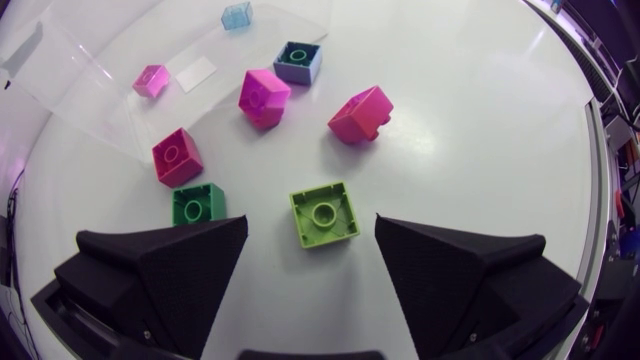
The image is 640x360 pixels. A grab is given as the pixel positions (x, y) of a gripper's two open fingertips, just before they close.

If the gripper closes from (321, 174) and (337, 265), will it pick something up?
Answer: Yes

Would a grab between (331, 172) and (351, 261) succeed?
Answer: Yes

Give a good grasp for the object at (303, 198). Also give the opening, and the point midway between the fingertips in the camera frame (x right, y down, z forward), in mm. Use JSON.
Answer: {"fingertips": [[281, 230], [366, 207]], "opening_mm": 54, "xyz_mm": [8, 34, 133]}

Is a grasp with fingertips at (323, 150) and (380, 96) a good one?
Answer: Yes

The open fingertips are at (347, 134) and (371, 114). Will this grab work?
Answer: No

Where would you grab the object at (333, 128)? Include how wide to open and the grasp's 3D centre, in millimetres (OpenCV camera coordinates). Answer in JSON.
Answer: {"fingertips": [[319, 153], [391, 98]], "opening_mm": 73, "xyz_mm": [34, -28, 155]}

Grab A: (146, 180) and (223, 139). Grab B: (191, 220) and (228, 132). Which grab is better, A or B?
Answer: A

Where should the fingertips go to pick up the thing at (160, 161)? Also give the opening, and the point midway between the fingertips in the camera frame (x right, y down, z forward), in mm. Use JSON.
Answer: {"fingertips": [[157, 180], [209, 144]], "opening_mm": 55, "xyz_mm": [-100, 0, 156]}

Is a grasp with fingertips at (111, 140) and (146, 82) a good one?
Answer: No

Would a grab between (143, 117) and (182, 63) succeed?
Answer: Yes

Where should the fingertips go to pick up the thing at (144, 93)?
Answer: [[143, 107], [169, 69]]

